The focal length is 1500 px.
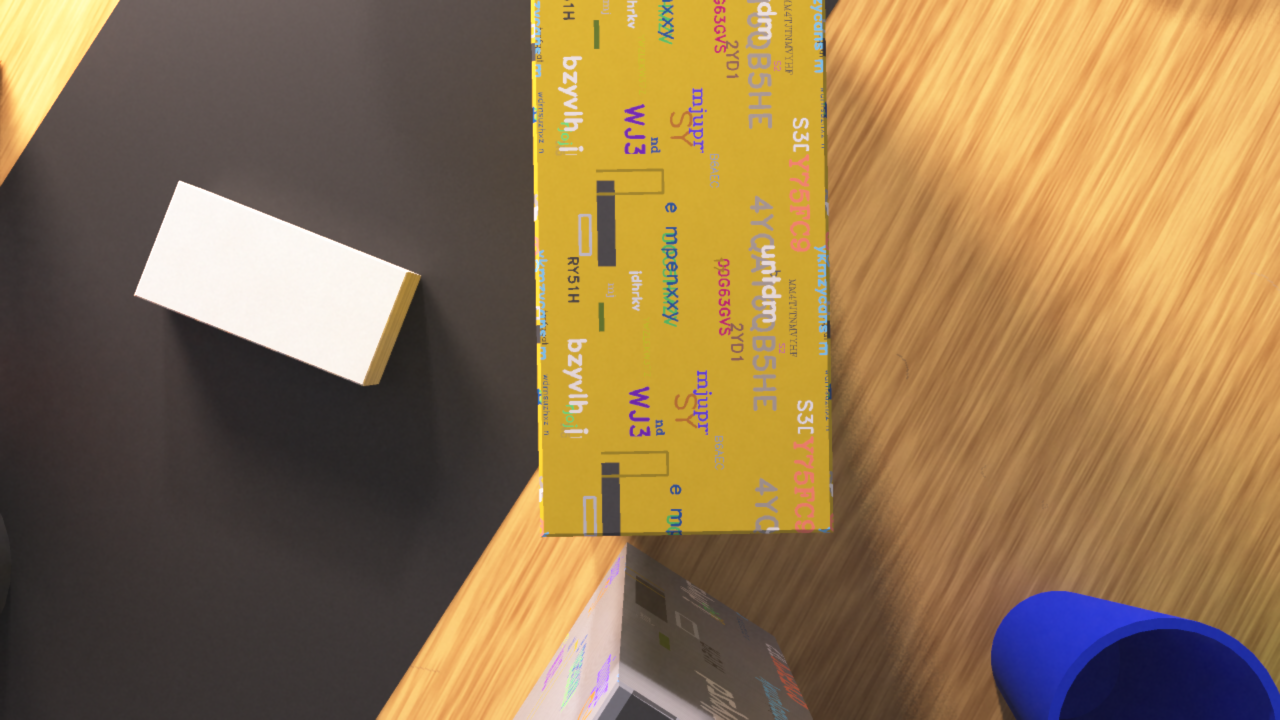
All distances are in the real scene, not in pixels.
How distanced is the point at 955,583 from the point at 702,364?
0.24m

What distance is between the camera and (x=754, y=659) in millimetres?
443

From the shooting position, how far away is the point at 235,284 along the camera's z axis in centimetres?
49.1

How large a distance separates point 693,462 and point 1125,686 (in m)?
0.26

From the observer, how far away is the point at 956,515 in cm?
52.2

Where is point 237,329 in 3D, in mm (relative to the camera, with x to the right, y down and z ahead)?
(-131, -10, 491)

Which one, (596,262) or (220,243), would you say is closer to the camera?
(596,262)

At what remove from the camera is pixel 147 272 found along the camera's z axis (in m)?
0.49

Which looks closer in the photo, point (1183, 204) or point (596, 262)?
point (596, 262)

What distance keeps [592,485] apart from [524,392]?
0.681 ft

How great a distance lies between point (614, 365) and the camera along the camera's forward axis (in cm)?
31.6

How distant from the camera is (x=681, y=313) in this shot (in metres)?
0.32

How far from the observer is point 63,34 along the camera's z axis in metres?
0.52

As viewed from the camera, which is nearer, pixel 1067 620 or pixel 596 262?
pixel 596 262

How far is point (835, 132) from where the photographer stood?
521 mm

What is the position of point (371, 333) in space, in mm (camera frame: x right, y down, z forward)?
(-88, -9, 491)

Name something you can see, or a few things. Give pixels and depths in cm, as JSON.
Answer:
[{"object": "block", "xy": [277, 285], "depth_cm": 49.1}]
